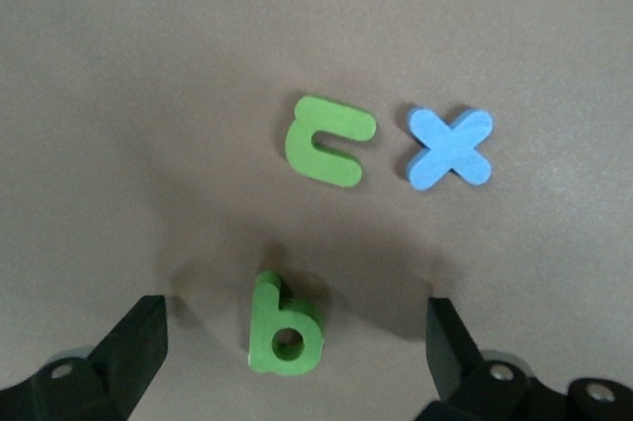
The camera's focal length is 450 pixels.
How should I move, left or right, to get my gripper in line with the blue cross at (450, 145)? right
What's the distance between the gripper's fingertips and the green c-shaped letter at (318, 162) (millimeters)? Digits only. 68
